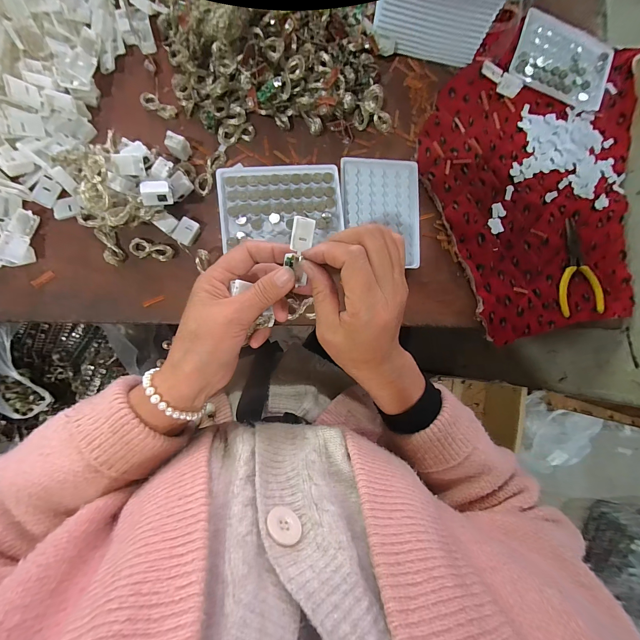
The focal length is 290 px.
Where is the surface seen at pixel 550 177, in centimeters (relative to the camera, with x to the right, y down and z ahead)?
(29.6, -18.4, 39.0)

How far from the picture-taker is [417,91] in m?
0.382

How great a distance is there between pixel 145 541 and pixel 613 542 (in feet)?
5.324

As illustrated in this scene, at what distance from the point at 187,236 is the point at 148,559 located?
0.913 ft

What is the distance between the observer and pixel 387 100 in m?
0.379

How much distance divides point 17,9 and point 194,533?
505mm

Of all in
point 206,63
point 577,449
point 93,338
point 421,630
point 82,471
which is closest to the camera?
point 421,630

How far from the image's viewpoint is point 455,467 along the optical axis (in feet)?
0.957

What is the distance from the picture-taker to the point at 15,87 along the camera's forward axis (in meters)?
0.286

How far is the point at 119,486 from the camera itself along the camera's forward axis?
0.732 feet

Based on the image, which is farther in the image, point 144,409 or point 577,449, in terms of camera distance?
point 577,449

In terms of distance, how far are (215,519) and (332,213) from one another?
29.6cm

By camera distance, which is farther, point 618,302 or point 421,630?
point 618,302

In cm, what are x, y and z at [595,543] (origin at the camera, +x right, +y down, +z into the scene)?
(100.2, 81.5, 108.1)

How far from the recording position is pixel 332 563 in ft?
0.577

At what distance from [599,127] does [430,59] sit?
0.246 m

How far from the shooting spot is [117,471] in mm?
218

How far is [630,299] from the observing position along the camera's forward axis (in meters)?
0.390

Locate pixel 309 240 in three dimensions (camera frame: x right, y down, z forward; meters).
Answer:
(-0.010, -0.068, 0.250)

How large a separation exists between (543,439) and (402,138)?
1194 mm

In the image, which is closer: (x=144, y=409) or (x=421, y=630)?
(x=421, y=630)

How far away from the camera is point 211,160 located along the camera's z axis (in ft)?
1.098

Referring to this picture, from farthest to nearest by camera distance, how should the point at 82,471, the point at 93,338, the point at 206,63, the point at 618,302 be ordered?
the point at 93,338 > the point at 618,302 > the point at 206,63 > the point at 82,471
